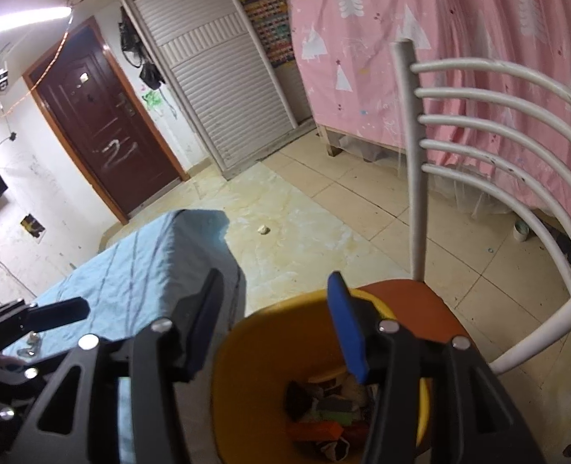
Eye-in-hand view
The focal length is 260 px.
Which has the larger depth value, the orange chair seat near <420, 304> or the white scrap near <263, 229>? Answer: the white scrap
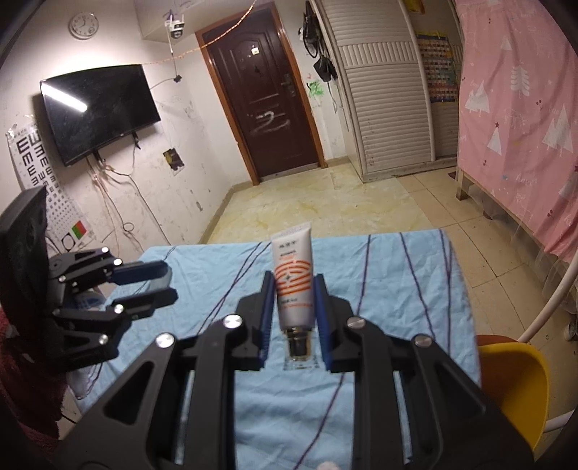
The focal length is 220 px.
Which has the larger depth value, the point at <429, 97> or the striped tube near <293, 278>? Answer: the point at <429, 97>
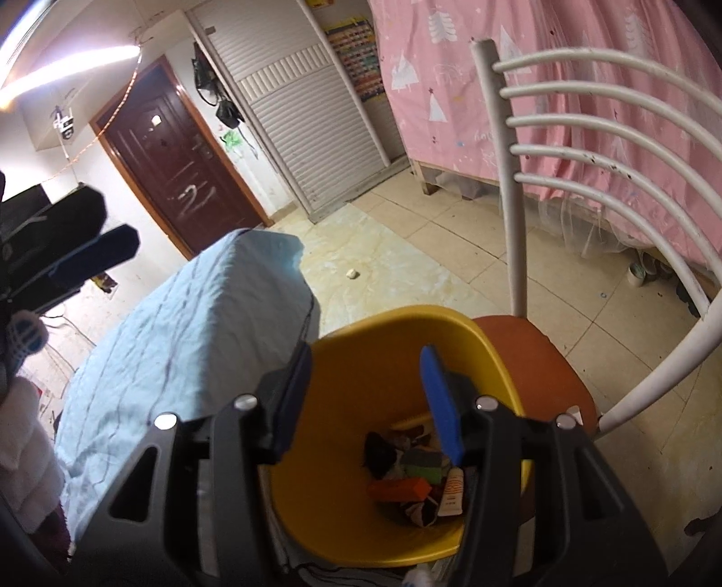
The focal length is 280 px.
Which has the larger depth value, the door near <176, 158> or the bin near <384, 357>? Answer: the door
